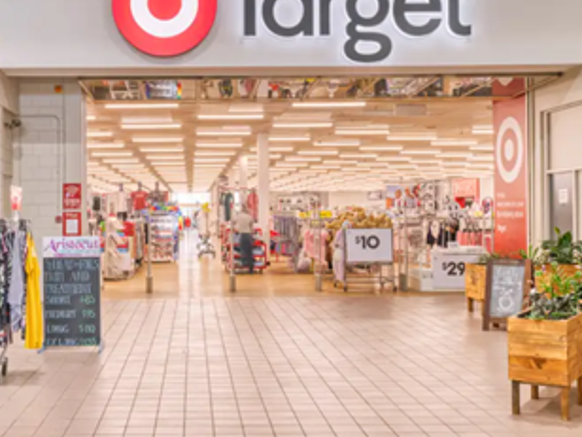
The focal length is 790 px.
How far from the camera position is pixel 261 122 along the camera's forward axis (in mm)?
16874

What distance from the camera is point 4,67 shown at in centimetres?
1066

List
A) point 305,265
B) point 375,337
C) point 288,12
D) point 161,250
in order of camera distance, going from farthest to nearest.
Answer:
point 161,250, point 305,265, point 288,12, point 375,337

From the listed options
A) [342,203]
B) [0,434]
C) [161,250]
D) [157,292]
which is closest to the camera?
[0,434]

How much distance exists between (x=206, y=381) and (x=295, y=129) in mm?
12383

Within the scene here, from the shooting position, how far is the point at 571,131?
11991mm

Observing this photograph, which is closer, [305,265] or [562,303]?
[562,303]

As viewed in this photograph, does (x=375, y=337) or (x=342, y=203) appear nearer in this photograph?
(x=375, y=337)

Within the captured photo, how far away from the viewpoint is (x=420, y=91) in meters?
12.4

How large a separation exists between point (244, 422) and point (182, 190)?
53.4 meters

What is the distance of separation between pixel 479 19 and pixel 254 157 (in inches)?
633

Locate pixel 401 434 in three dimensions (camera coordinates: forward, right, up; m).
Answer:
(5.26, 0.70, -1.39)

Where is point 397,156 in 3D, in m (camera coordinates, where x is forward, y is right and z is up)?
(29.21, 3.78, 2.25)

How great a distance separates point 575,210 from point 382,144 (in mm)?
12763

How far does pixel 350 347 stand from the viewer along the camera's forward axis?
28.5 ft

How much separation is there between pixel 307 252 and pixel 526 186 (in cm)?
681

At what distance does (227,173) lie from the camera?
131 ft

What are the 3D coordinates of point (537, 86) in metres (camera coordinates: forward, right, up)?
(12.70, 3.75, 2.04)

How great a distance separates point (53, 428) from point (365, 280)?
12105mm

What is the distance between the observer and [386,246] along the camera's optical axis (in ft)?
49.4

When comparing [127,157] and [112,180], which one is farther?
[112,180]

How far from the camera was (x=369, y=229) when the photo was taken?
15.0 m

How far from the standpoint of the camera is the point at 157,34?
10.8 meters
